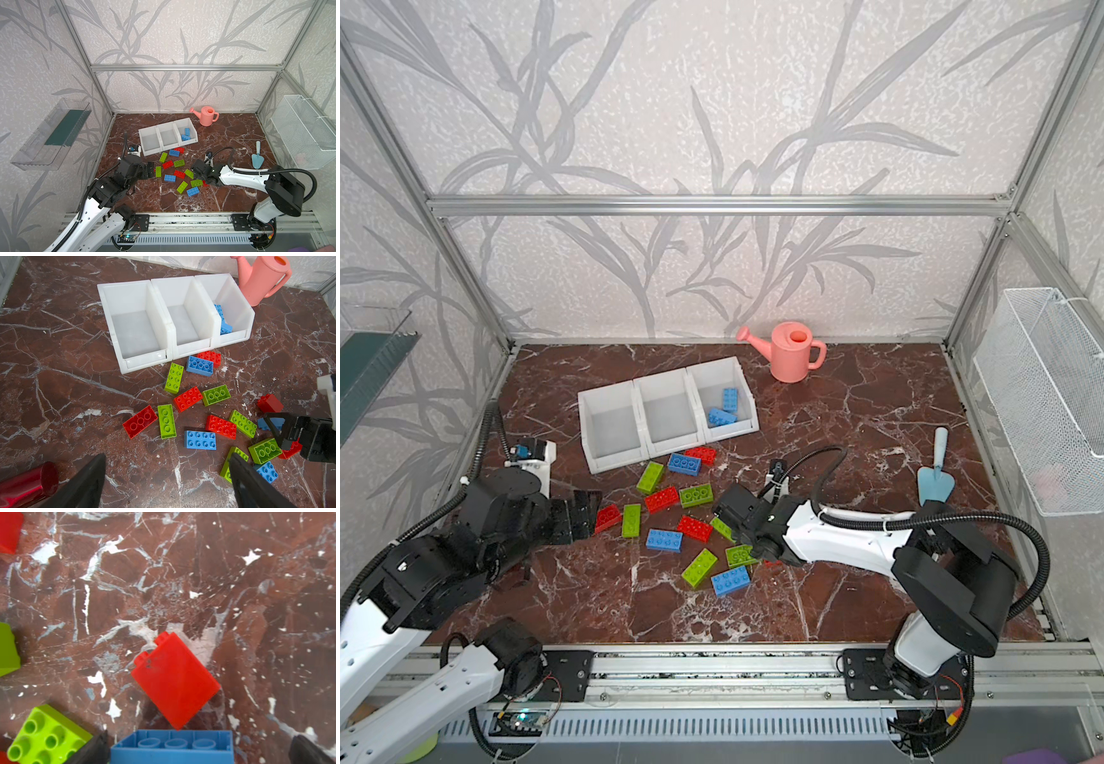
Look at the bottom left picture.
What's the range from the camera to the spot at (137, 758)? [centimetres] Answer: I'd say 9.3 centimetres.
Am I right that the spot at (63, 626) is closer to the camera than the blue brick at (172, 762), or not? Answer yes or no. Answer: no
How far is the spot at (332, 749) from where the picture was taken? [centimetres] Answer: I'd say 10.8 centimetres.
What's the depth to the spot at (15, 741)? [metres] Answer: Roughly 0.135 metres from the viewpoint.
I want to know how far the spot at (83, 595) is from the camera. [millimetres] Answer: 150 millimetres, roughly.
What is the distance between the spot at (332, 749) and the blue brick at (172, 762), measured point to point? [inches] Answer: My estimate is 4.3 inches.
